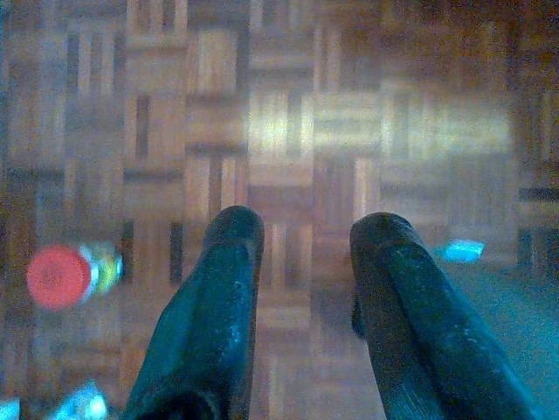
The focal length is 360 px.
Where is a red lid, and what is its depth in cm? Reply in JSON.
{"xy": [58, 273], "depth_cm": 55.4}
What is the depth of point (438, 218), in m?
0.653
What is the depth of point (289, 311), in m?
0.662
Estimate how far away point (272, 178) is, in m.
0.669
